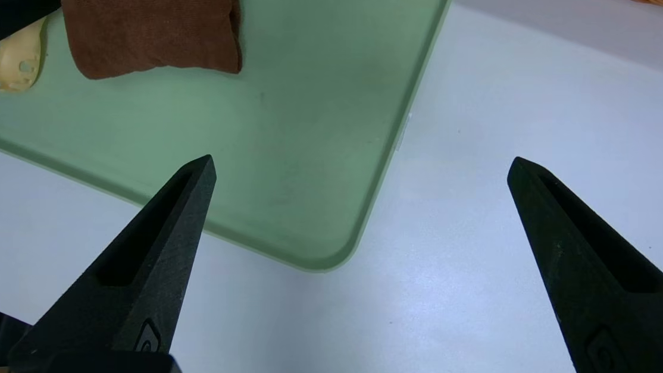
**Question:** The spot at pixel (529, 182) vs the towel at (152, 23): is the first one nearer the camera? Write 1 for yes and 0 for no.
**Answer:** 1

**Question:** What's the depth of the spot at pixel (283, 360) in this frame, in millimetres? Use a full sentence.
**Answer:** Looking through the camera, the spot at pixel (283, 360) is about 315 millimetres away.

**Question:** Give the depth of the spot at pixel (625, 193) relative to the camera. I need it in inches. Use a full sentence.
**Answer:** The spot at pixel (625, 193) appears at a camera distance of 11.3 inches.

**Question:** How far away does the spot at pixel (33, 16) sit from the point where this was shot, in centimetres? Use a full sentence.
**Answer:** From the lens, the spot at pixel (33, 16) is about 27.4 centimetres away.

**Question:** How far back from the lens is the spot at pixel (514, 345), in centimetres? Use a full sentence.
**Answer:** Looking through the camera, the spot at pixel (514, 345) is about 30.0 centimetres away.

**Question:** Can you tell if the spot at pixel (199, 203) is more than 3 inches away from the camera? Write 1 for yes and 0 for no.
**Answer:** 1

